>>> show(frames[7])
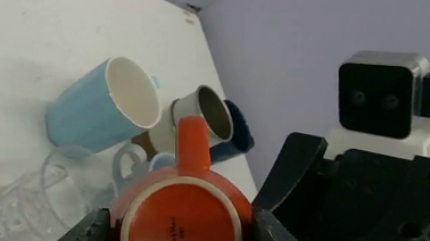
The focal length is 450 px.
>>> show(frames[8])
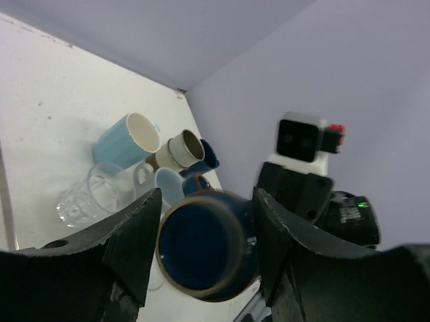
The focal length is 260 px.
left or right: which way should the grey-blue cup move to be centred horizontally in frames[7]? right
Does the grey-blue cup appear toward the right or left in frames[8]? left
